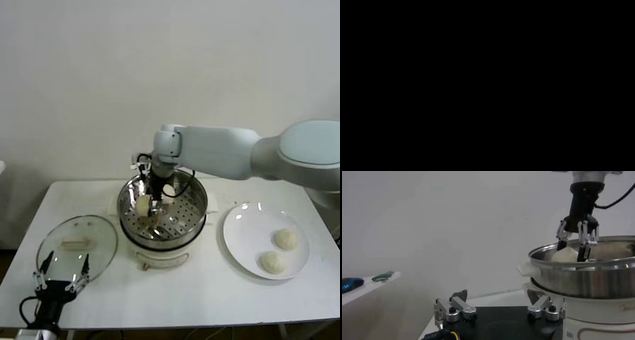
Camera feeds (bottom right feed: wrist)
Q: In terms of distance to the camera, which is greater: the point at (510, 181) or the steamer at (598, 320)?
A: the point at (510, 181)
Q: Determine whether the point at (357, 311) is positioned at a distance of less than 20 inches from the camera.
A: no
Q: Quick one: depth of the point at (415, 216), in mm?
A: 641 millimeters
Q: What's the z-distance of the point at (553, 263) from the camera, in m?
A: 0.315 meters
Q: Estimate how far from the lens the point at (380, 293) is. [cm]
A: 69.3 centimeters
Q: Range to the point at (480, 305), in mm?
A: 644 millimeters
